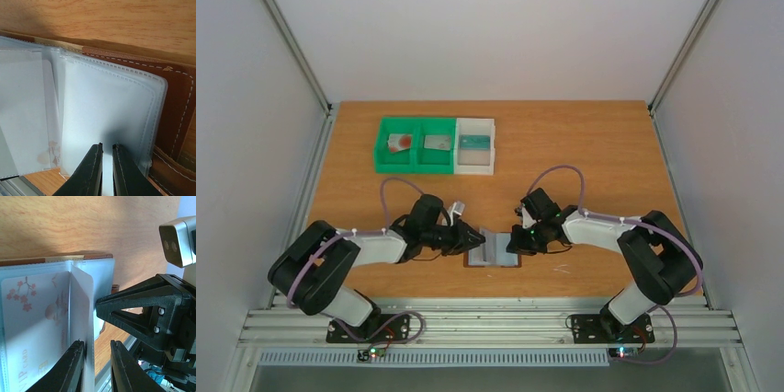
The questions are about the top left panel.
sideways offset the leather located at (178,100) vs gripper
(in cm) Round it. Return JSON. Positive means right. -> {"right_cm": 3}
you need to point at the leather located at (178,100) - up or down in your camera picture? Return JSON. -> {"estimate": "up"}
